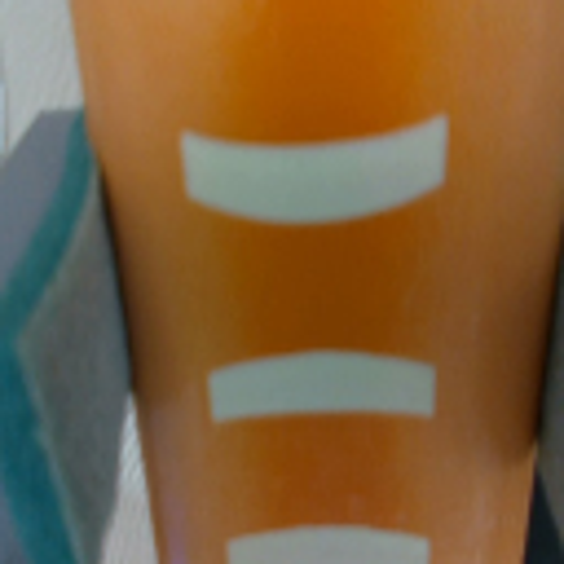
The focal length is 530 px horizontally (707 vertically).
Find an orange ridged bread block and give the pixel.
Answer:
(310,266)

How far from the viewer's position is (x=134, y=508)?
6.59 inches

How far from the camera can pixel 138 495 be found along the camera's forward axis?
0.17m
